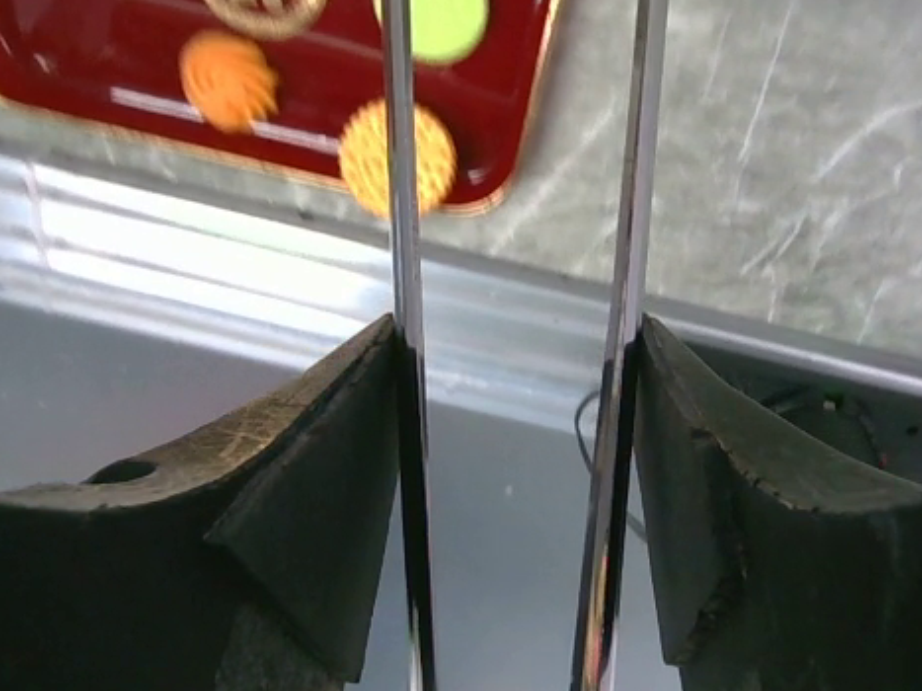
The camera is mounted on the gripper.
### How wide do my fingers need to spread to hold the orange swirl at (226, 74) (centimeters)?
around 3.7 centimeters

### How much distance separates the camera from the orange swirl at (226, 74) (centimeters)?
around 31.9 centimeters

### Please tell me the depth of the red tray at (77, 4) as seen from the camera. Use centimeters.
around 32.0 centimeters

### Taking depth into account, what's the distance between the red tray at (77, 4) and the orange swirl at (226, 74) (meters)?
around 0.070 meters

